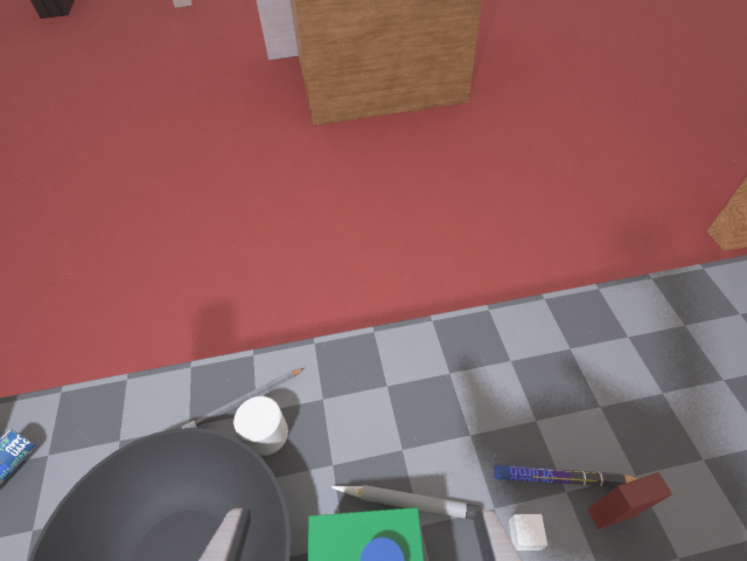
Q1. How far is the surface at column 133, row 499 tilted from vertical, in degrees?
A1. 49

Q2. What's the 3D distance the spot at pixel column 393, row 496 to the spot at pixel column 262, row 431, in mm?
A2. 115

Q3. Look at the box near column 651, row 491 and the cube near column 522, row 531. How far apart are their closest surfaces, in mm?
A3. 42

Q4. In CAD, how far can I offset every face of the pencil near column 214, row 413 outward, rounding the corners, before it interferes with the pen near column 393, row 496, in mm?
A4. 104

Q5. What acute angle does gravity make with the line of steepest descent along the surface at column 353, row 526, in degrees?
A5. 90

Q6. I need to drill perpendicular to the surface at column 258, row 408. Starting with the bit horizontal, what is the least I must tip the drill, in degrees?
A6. 90

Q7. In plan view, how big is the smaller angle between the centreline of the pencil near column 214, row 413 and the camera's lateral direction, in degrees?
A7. 30

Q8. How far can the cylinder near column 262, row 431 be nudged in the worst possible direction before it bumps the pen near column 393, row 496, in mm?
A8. 56

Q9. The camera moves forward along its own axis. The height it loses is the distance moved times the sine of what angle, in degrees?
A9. 52

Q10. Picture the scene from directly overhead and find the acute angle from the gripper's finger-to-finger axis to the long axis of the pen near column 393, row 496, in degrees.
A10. 10

